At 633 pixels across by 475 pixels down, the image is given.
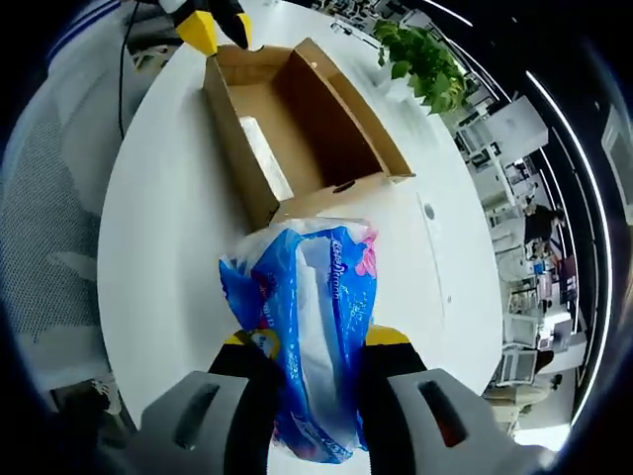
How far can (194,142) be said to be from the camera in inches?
9.02

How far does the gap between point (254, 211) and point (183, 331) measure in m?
0.15

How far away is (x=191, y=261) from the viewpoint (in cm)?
19.3

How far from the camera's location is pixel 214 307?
0.19 m

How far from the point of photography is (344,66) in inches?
20.52

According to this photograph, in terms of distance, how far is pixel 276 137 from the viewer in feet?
0.95

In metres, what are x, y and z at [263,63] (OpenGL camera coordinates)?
(-0.094, 0.298, -0.267)

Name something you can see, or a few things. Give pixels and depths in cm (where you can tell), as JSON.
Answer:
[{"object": "grey mesh chair", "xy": [45, 218]}, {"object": "potted green plant", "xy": [425, 60]}, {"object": "long white carton", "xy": [264, 156], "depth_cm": 19.8}, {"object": "open cardboard shoe box", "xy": [296, 139], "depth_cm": 30.8}]

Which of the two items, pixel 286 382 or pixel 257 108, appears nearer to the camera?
pixel 286 382

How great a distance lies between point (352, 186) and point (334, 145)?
10.8 cm

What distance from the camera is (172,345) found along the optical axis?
15.4cm

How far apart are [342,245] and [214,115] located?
10.89 inches

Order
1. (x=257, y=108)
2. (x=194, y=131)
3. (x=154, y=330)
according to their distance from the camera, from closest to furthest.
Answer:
(x=154, y=330)
(x=194, y=131)
(x=257, y=108)

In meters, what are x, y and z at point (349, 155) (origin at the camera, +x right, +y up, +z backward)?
(0.045, 0.108, -0.274)

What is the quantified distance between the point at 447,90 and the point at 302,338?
687mm

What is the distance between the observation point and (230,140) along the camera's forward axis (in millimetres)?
209

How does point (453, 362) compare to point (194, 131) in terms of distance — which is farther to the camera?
point (453, 362)

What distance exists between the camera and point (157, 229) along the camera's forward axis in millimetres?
182
